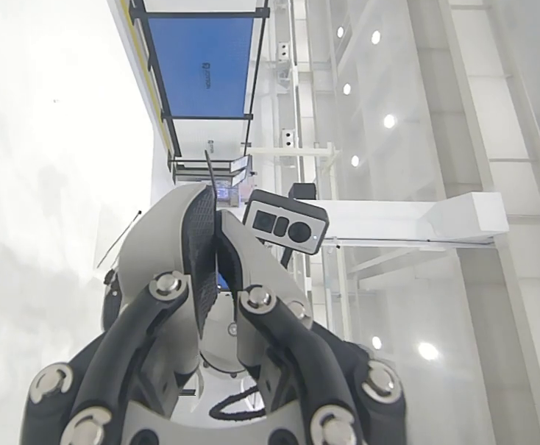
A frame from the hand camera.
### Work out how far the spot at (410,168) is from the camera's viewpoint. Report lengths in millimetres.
4099 mm

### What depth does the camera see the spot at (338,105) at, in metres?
5.363 m

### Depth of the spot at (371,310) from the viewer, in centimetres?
463.8 cm

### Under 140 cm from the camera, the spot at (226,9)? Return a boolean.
False

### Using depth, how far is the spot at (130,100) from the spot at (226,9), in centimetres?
206.9 cm

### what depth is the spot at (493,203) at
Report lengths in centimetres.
321.1 cm

